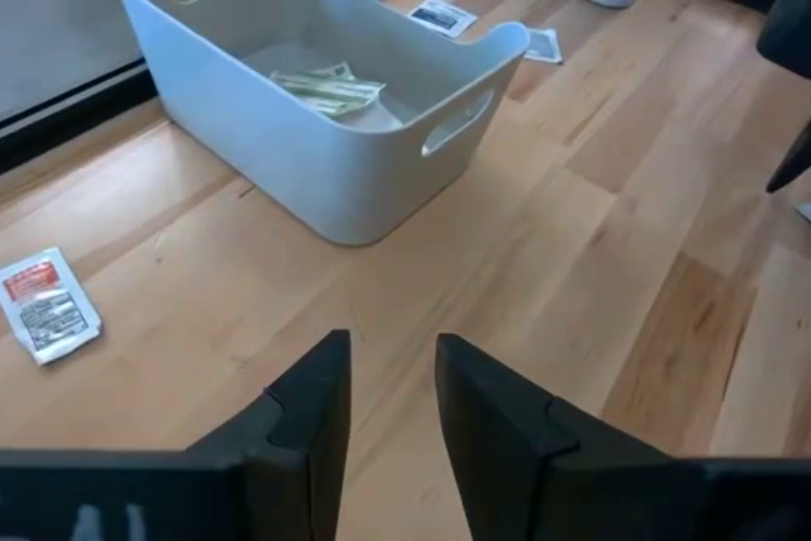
1. Tell me the distance from the viewpoint to the thin white packet located at [542, 45]. A rough figure will do.
The camera is 0.41 m from the thin white packet located at [542, 45].
2. What is the projected distance from the fingertips to the bin located at [352, 175] along the approach direction? A rough figure will do.
Around 0.12 m forward.
3. Which direction, up or down in its own view, must the hand go to point right at the bin located at [352, 175]?
Up.
4. Compute the lateral displacement of the thin white packet located at [542, 45] from the center of the fingertips. A rough figure will do.
About 0.14 m right, I think.
5. Which way is the bin located at [352, 175] from the gripper, left or right?
From what I can see, left.
